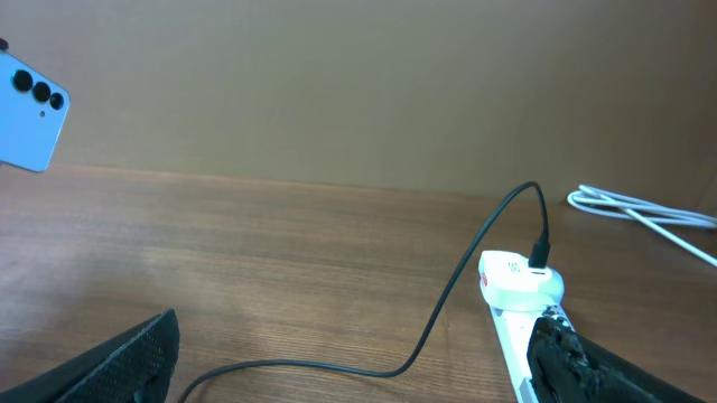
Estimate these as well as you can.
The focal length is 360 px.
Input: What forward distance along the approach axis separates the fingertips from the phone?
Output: about 7.4 inches
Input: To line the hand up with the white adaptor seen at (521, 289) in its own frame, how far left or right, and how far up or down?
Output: 5.8 inches to the right and 5.4 inches down
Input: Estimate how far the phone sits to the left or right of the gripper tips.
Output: 9.0 inches to the left
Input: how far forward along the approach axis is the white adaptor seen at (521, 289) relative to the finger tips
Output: about 7.5 inches
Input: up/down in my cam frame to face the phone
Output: up
